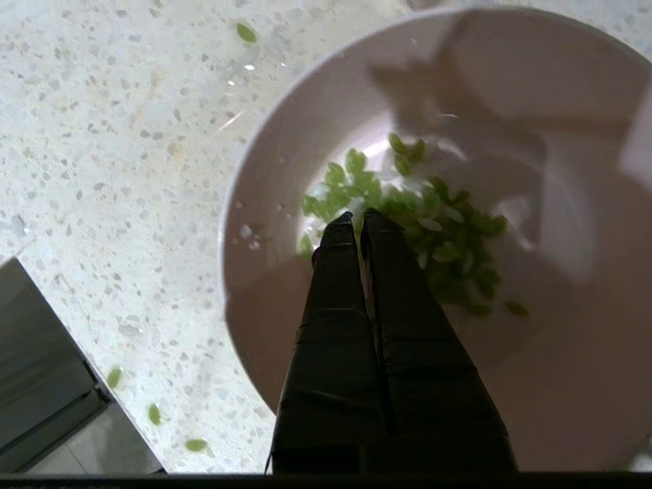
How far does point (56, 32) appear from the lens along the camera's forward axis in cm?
15.3

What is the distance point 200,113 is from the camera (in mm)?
149

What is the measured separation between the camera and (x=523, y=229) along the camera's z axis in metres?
0.141

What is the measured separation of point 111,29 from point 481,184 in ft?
0.448

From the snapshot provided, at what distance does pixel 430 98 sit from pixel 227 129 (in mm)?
68

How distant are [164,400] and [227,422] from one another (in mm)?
26

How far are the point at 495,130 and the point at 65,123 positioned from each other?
148mm

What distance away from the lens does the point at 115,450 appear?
3.566 ft

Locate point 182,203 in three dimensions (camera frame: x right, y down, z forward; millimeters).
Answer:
(-51, -14, 153)

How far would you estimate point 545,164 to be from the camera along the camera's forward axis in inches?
5.30

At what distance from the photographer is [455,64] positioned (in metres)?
0.117

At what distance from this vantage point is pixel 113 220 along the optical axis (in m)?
0.158

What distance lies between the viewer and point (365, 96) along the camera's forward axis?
12.6 cm

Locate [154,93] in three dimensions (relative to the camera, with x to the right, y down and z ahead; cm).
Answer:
(-5.9, -5.2, 15.0)

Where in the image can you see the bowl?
(606, 204)
